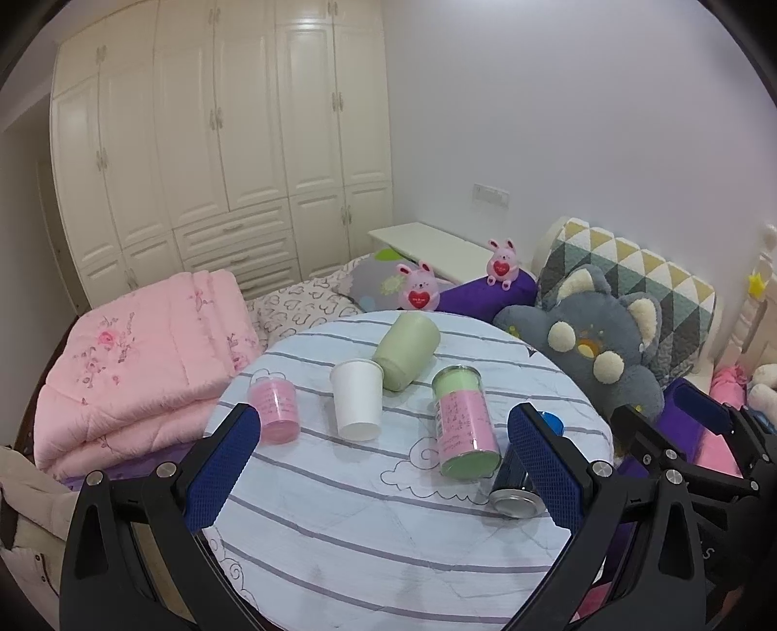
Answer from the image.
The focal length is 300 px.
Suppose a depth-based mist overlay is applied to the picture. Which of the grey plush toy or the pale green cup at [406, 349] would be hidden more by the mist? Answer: the grey plush toy
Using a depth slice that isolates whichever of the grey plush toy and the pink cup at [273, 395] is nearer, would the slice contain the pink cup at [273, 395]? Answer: yes
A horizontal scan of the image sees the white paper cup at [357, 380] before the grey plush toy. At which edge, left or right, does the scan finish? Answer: right
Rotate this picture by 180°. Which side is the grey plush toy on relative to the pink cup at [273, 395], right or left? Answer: left
